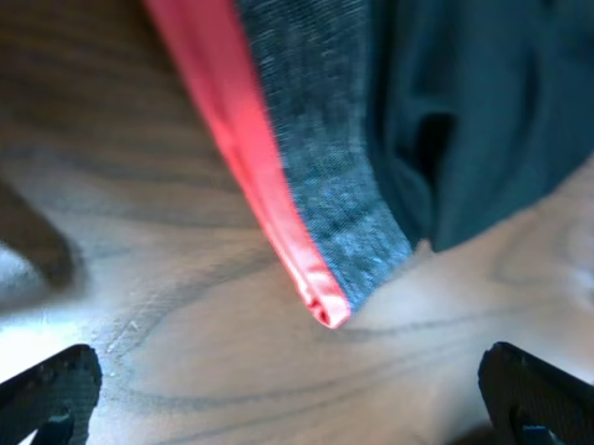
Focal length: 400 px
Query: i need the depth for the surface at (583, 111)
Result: 0.230 m.
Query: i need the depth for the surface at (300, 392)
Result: 0.183 m.
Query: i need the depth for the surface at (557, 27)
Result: 0.191 m.
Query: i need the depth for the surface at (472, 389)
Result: 0.309 m.
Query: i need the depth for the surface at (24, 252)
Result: 0.098 m.
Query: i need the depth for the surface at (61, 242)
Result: 0.102 m.
